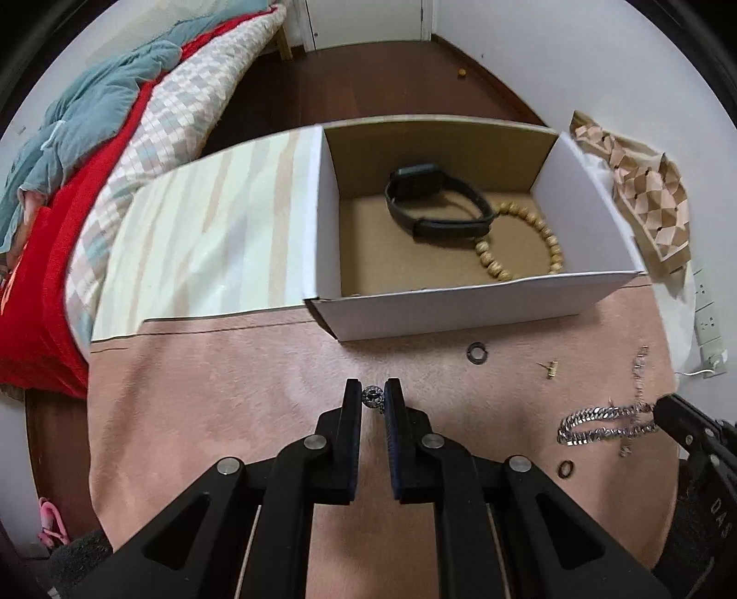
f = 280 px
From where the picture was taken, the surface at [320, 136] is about 14.3 centimetres away.
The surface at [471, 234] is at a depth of 17.8 centimetres.
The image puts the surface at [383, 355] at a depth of 17.0 centimetres.
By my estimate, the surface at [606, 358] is 15.7 centimetres from the camera.
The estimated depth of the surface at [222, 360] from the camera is 17.4 centimetres.
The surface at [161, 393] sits 16.4 centimetres from the camera.
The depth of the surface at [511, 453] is 14.4 centimetres.
